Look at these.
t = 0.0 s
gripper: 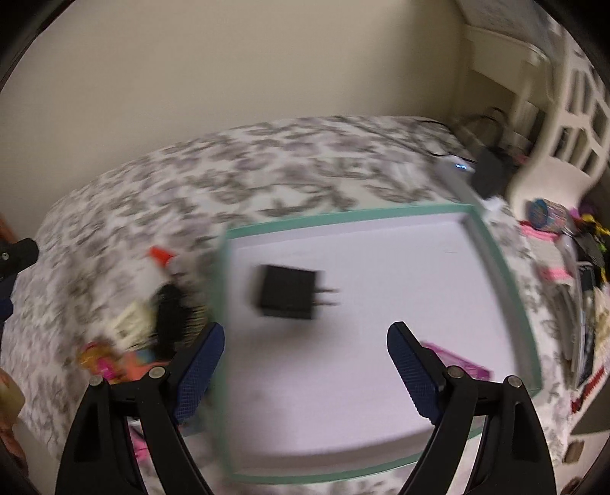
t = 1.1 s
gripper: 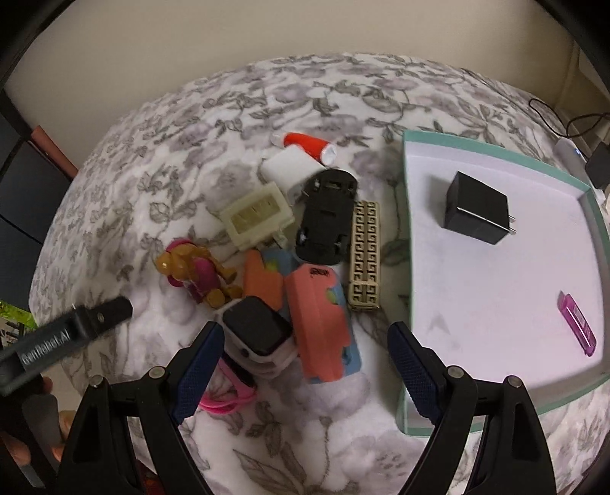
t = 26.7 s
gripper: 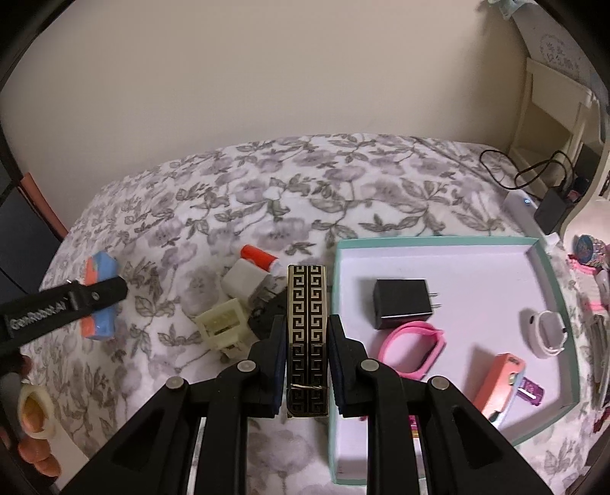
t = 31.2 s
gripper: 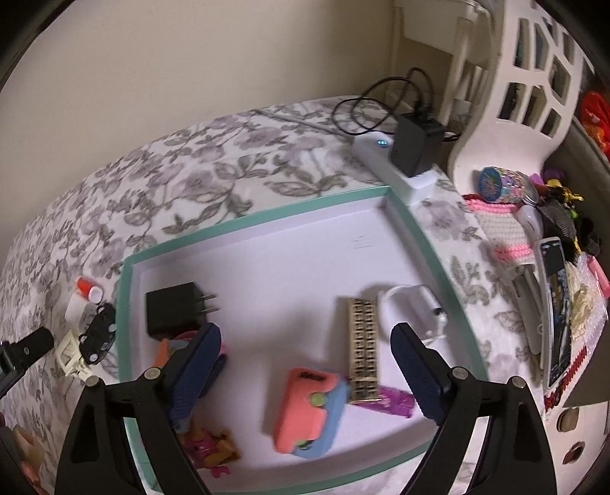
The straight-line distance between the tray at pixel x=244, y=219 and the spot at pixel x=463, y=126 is 599 mm.
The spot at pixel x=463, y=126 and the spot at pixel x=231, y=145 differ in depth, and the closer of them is the spot at pixel x=231, y=145.
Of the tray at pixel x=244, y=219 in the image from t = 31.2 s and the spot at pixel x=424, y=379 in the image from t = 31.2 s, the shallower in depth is the spot at pixel x=424, y=379 in the image from t = 31.2 s.
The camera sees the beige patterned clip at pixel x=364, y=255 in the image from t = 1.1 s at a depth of 153 mm.
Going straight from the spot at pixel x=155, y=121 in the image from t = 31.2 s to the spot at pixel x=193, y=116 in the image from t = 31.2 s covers 86 mm.
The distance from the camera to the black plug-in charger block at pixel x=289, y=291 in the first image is 190 mm.
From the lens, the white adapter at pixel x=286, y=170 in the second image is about 181 mm away.
